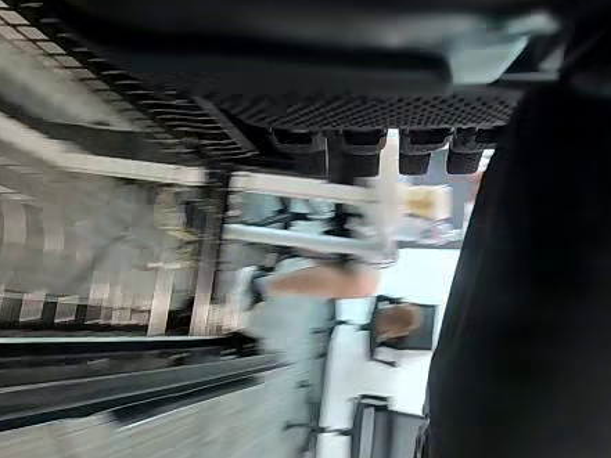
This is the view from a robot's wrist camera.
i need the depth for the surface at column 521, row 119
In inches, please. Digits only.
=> 2.0
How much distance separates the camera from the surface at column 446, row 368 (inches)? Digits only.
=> 2.4
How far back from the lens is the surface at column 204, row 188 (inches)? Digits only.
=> 29.7
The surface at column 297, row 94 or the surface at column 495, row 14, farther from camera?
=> surface at column 297, row 94
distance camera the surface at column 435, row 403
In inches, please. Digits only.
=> 2.5
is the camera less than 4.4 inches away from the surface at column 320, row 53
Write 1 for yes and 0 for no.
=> 1
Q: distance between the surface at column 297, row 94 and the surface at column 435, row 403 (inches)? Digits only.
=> 2.1
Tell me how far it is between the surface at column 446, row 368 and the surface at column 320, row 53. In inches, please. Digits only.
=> 1.9
